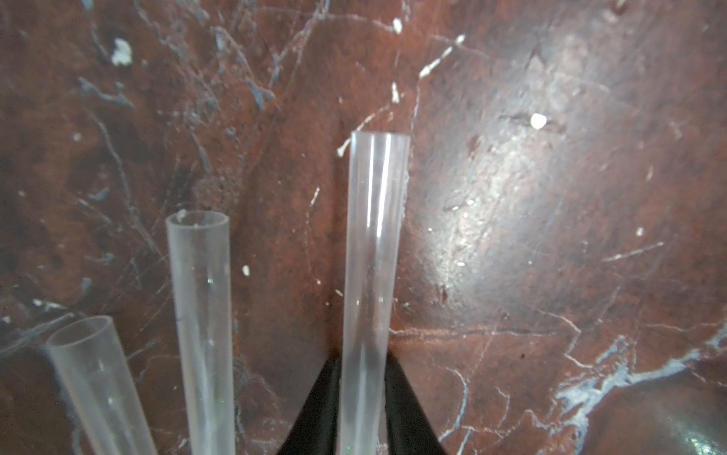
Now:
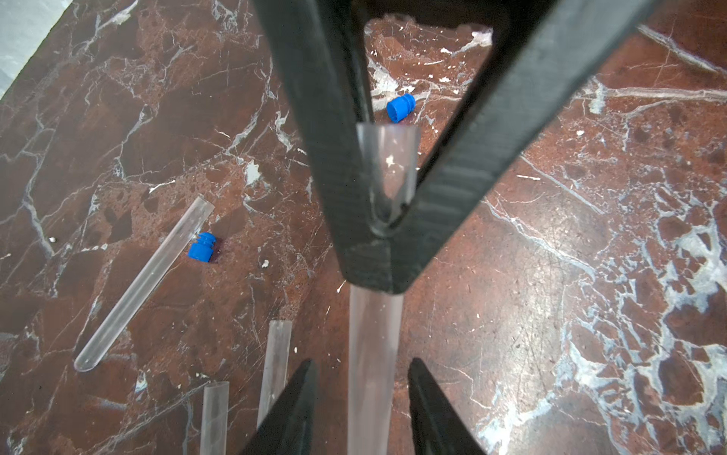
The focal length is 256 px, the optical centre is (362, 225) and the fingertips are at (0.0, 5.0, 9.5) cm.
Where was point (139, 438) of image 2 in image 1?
out of view
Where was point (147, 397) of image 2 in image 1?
out of view
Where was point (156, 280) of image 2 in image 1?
out of view
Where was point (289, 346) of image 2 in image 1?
[231, 265]
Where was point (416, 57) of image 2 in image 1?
out of view
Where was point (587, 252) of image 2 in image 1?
out of view
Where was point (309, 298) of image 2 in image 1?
[267, 165]
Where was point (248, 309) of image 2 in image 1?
[108, 178]
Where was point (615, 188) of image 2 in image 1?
out of view
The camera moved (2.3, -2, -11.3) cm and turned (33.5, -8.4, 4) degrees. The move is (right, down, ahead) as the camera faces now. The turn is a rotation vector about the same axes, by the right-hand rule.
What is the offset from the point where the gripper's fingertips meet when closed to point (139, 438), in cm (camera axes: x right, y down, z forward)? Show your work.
Same point in image 1: out of view, so can't triangulate
Depth ~ 18.1 cm
Right of the camera ~ -15.9 cm
Down from the camera ~ 14.2 cm
Offset = (right, down, depth) - fingertips = (-15.9, 14.2, 18.1) - (0.0, 5.0, 9.5) = (-15.9, 9.2, 8.6) cm
Between the fingers? no
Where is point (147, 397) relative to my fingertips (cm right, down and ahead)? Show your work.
Same point in image 1: out of view, so can't triangulate
Depth ~ 18.8 cm
Right of the camera ~ -15.9 cm
Down from the camera ~ 11.9 cm
Offset = (right, down, depth) - fingertips = (-15.9, 11.9, 18.8) - (0.0, 5.0, 9.5) = (-15.9, 6.9, 9.3) cm
Between the fingers? no
